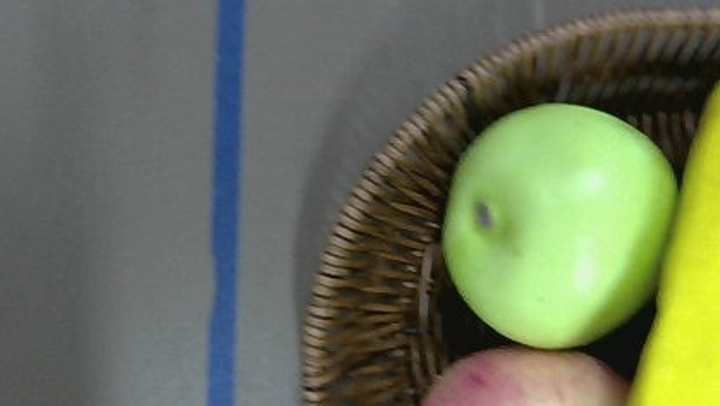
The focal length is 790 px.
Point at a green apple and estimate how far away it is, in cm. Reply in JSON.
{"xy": [562, 193], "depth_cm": 22.8}
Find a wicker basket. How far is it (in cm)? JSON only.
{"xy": [387, 327], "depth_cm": 26.7}
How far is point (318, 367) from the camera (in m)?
0.251
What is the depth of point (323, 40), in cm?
29.5
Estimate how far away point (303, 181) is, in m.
0.294
